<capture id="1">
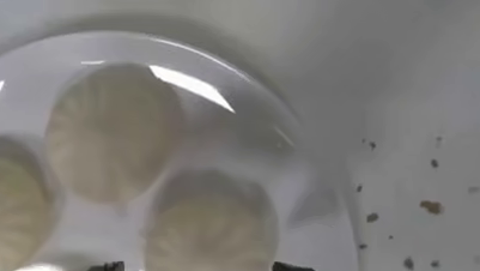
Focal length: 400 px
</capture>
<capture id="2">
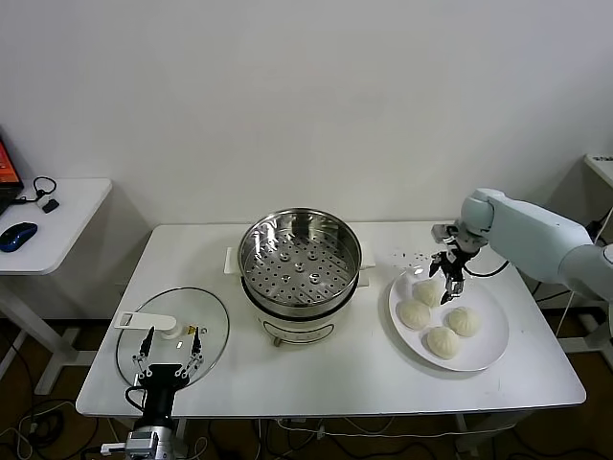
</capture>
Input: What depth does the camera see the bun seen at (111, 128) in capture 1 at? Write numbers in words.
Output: two hundred thirty millimetres
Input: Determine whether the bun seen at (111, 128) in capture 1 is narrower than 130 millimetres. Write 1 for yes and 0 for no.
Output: 1
